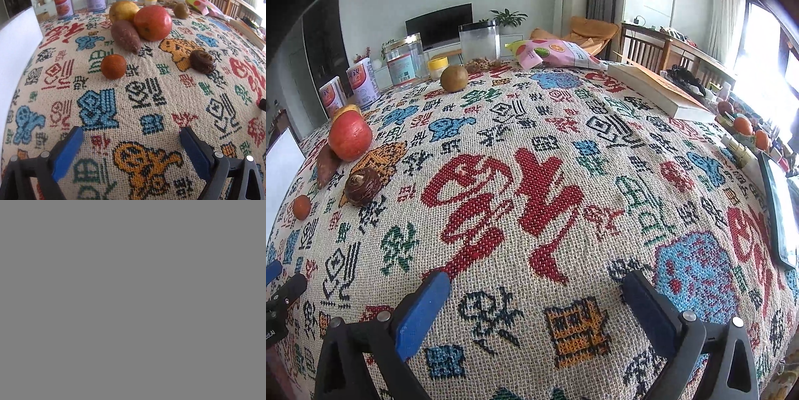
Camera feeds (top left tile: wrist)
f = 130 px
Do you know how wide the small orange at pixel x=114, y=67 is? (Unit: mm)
31 mm.

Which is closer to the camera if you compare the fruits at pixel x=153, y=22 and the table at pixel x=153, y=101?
The table.

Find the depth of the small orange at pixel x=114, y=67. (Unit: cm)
13.9 cm.

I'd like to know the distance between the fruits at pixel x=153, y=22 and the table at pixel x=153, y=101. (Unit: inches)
4.8 in.

